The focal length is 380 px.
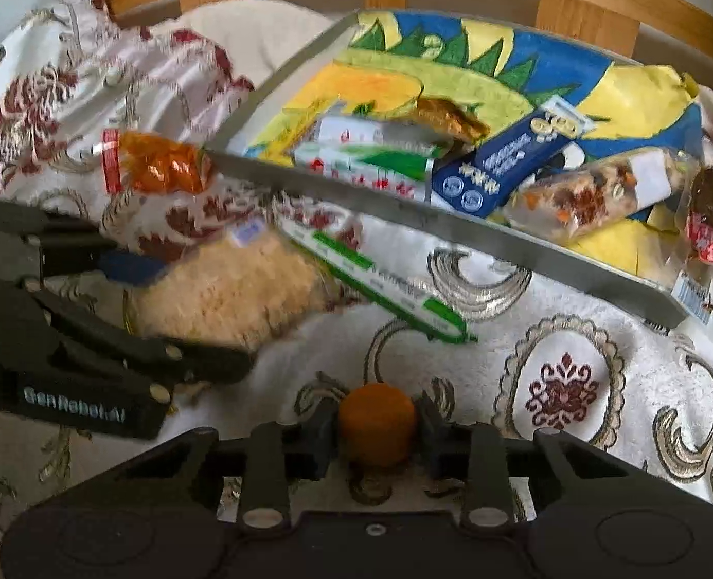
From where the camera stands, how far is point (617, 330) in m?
0.160

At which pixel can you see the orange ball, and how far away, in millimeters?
(377, 425), 118 millimeters

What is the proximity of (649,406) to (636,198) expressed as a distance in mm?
116

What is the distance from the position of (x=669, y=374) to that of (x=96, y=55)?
0.597m

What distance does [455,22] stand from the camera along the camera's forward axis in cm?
31.2

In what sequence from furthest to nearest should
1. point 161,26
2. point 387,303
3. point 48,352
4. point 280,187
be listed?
1. point 161,26
2. point 280,187
3. point 387,303
4. point 48,352

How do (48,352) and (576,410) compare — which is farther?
(576,410)

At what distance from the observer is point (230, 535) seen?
0.161 feet

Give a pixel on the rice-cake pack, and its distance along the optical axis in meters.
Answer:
(232, 289), 0.187 meters

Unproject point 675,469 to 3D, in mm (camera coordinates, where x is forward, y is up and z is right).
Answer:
(109, -75, 137)

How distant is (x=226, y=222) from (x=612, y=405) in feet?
0.828

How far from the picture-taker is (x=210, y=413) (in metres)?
0.169

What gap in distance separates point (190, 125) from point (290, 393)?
31.7 centimetres

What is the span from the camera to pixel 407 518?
0.181ft

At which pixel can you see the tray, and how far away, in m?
(423, 216), 0.212 m

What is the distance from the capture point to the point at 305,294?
18.9 centimetres

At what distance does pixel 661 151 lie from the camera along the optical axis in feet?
0.563

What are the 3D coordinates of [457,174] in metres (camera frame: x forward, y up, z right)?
(0.220, 0.070, 0.060)

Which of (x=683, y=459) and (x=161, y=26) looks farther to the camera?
(x=161, y=26)

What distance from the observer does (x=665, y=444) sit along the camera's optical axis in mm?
117
